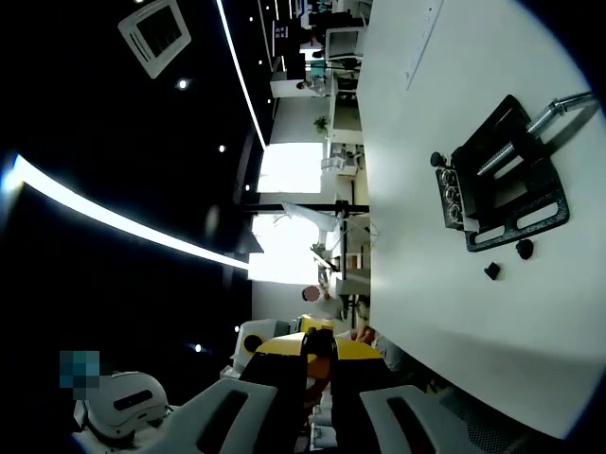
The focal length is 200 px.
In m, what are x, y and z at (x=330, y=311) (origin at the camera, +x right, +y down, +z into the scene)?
(0.322, 1.270, 3.393)

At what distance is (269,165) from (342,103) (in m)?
2.335

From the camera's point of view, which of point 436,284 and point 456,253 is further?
point 436,284

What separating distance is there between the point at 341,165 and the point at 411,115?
406.6 centimetres

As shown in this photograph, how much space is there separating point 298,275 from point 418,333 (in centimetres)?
427.6

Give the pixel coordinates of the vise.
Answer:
[503, 184]

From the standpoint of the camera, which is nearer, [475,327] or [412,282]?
[475,327]

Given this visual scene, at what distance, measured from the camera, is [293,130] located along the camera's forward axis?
15.370 ft

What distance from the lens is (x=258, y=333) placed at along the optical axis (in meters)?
0.215

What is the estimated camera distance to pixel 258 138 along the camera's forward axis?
4.273 meters

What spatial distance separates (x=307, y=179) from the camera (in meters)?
4.661

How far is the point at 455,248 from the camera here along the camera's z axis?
9.22 inches

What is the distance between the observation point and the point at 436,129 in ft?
0.850

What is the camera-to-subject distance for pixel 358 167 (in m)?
4.260

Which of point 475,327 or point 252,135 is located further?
point 252,135

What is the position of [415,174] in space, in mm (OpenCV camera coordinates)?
(213, -136, 364)

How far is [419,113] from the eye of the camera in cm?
30.3

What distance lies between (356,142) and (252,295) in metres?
4.103
